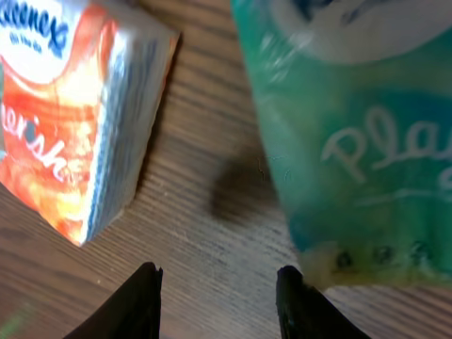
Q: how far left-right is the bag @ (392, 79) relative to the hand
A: Right: 31 mm
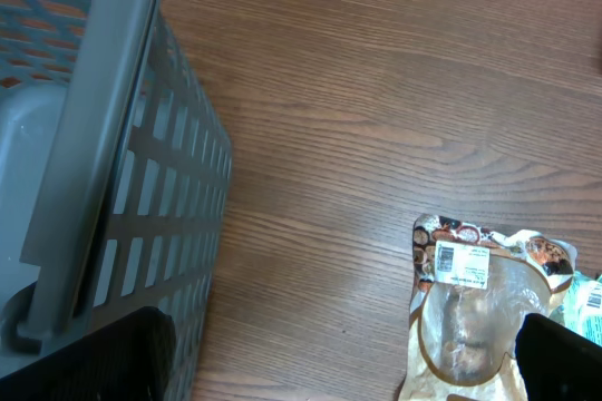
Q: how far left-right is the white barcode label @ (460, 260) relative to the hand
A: Right: 112 mm
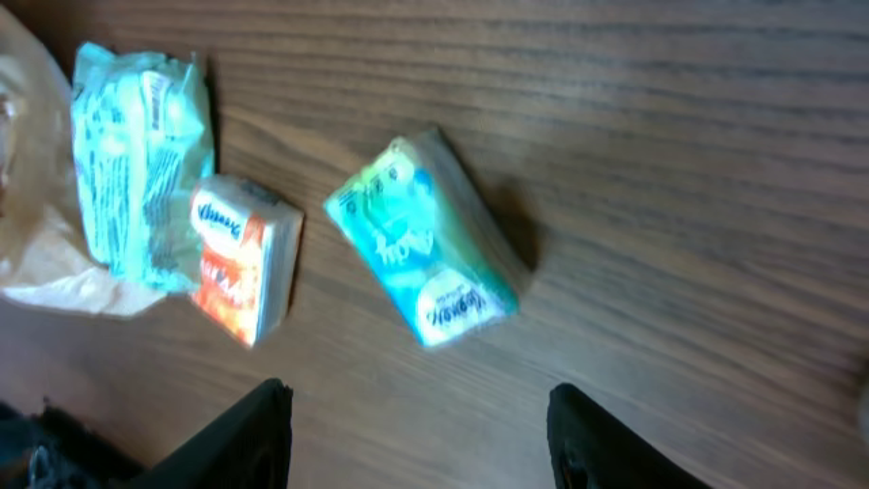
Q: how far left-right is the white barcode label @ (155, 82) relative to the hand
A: Left: 126 mm
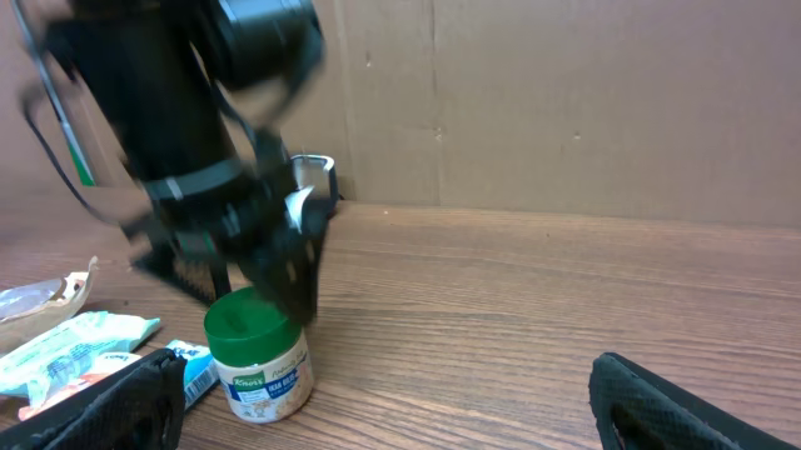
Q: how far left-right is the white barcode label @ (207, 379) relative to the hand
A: Left: 156 mm
